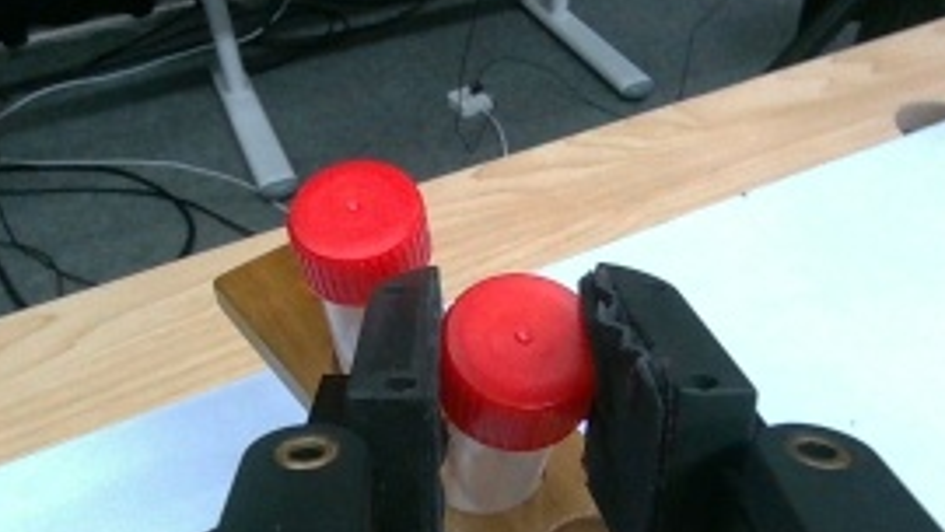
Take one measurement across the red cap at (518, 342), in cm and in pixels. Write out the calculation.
True size ~ 2.2 cm
Edges: (518, 274), (518, 449)
Size in the image = 449 - 274 = 175 px
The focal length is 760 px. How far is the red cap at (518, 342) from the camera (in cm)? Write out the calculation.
Distance from the camera = focal length * true size / size in the image = 760 * 2.2 / 175 = 9.6 cm
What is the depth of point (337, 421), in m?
0.082
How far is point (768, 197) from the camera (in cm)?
32.2
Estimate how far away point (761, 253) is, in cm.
29.8
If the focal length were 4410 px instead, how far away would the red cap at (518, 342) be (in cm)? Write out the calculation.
Distance from the camera = focal length * true size / size in the image = 4410 * 2.2 / 175 = 55.4 cm
